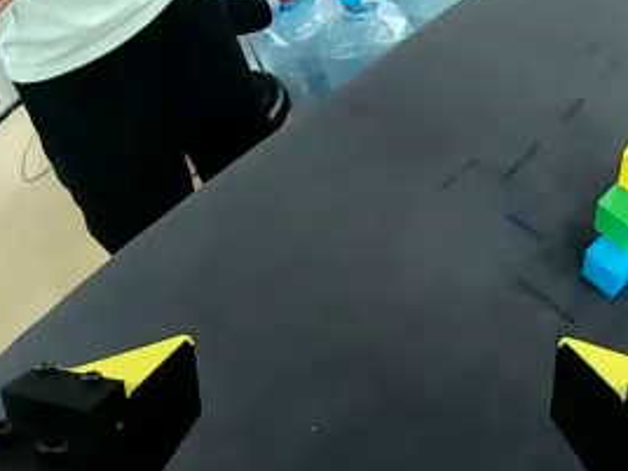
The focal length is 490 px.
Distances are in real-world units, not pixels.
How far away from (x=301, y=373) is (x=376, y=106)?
10.53 inches

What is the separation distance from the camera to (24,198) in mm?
2086

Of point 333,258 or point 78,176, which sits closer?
point 333,258

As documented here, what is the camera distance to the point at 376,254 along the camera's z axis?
376mm

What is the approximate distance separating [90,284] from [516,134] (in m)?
0.434

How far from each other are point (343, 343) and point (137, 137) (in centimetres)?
47.2

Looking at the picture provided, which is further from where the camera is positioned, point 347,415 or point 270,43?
point 270,43

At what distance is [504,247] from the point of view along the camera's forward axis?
34.0 cm

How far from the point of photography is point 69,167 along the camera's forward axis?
65.7 cm

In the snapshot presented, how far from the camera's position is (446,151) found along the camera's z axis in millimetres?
408

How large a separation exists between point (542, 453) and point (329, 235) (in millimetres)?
234

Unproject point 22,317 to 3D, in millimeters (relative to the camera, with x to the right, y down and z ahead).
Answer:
(-1111, 345, 1630)

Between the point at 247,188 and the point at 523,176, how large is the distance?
9.93 inches

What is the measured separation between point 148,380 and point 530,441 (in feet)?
0.831

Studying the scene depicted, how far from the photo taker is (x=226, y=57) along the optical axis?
717mm

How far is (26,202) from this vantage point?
2.059 meters

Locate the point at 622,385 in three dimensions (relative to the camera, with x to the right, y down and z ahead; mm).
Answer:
(53, 29, 73)

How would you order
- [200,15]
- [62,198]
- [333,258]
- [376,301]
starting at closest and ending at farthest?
[376,301]
[333,258]
[200,15]
[62,198]

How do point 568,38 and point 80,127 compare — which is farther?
point 80,127

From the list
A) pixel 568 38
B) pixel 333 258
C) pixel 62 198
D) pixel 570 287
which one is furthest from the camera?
pixel 62 198

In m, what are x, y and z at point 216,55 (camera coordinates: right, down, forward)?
(-0.152, -0.267, 0.700)

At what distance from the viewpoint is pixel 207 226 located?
1.504ft

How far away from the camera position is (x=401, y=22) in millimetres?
1223
